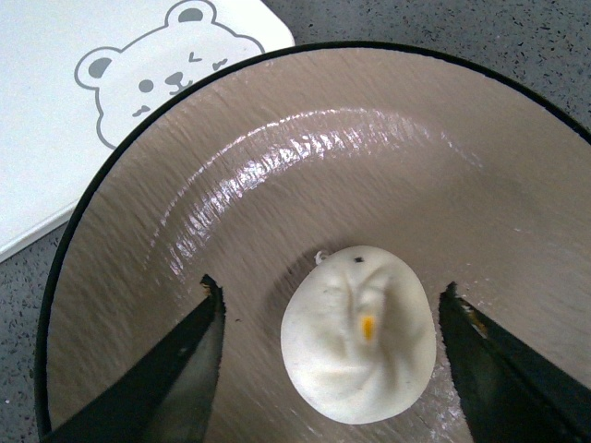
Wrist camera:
Per the wrist feed, pointing the jaws at the bun at (x=359, y=335) needs a move down.
Before approaching the plate at (x=369, y=157), the arm must first move 2.5 cm right and 1.3 cm up.
Projected onto the approach axis, the distance from the fingertips to the plate at (x=369, y=157) comes to 8.4 cm.
